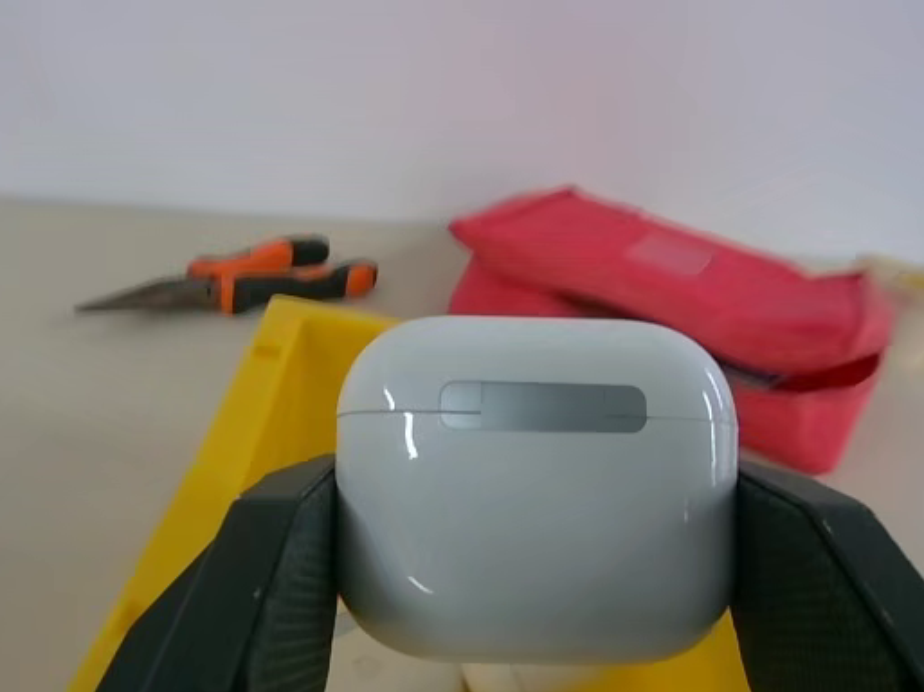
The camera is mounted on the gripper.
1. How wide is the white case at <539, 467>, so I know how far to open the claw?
About 4.9 centimeters.
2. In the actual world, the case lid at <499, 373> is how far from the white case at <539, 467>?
About 1.2 centimeters.
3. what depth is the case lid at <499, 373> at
About 8.7 centimeters.
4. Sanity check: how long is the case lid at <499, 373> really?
About 4.6 centimeters.
